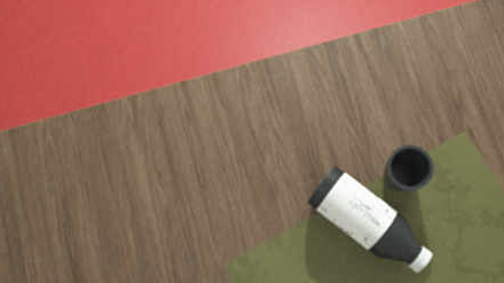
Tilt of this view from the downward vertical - 15°
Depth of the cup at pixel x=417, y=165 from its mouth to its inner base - 2.4 inches
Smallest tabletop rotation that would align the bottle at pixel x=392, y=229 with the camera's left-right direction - 39°
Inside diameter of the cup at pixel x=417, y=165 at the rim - 1.9 inches
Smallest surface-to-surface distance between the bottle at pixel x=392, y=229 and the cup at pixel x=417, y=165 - 0.9 inches
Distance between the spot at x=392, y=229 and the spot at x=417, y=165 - 3.9 inches
